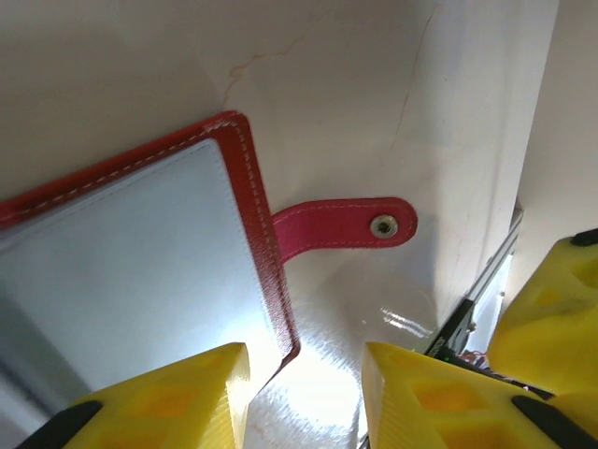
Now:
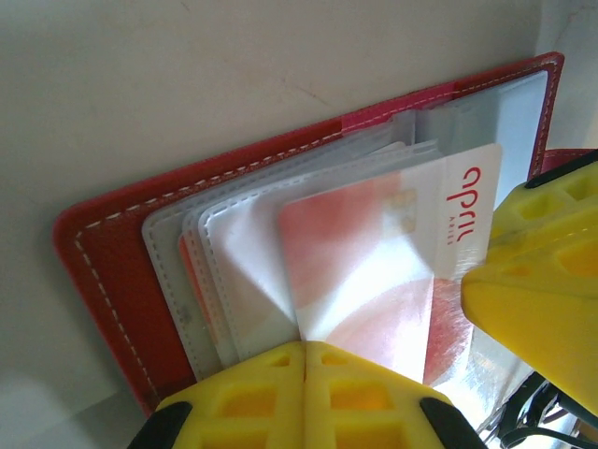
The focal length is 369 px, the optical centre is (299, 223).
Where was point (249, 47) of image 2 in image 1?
out of view
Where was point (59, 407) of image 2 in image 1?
out of view
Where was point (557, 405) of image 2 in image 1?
hidden
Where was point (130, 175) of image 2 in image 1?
out of view
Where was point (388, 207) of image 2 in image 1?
out of view
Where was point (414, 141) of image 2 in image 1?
out of view
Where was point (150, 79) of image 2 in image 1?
out of view
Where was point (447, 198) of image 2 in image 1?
out of view
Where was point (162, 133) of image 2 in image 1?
out of view
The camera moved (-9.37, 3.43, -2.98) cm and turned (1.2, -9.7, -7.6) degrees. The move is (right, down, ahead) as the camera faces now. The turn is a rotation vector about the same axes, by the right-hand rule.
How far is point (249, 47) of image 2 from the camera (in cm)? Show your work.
In image 1: out of view, so can't triangulate
Depth by eye ≈ 6.5 cm
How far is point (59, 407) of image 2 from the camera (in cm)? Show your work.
In image 1: out of view, so can't triangulate
Depth by eye ≈ 6.8 cm
